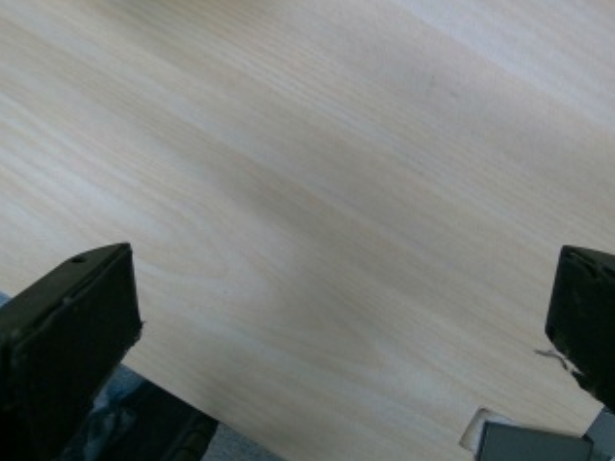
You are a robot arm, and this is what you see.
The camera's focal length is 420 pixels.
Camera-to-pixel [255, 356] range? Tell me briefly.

About 0.186 metres.

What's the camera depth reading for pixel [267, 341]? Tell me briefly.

0.185 metres from the camera.

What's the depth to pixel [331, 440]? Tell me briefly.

0.188 metres.

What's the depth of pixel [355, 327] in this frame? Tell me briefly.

0.181 metres, roughly.

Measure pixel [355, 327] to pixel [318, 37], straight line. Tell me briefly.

Roughly 0.121 metres.

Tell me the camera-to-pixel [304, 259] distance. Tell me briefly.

0.179 metres from the camera.

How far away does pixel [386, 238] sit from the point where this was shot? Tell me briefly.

That's 0.176 metres.

